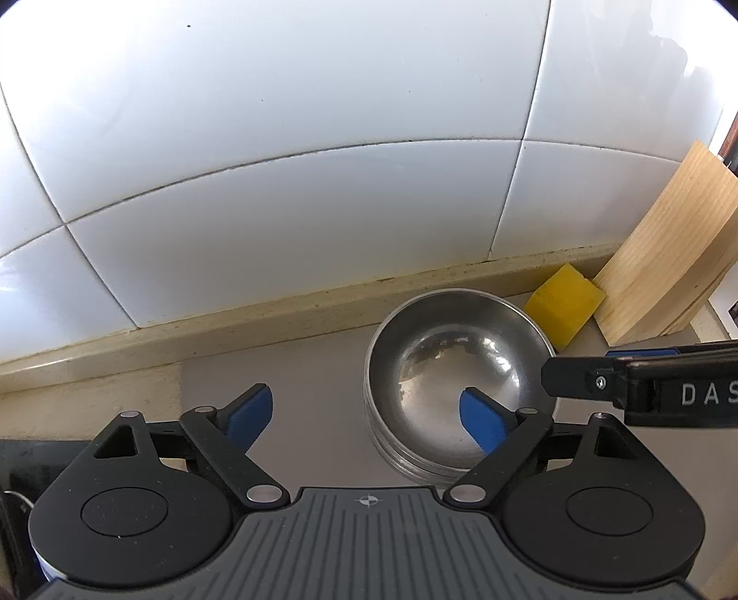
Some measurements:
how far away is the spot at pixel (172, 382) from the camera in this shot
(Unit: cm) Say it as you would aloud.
twenty-seven centimetres
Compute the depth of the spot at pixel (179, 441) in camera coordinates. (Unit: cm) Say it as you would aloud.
eight centimetres
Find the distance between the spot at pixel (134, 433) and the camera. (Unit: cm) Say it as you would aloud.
seven centimetres
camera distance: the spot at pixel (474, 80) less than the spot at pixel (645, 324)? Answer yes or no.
yes
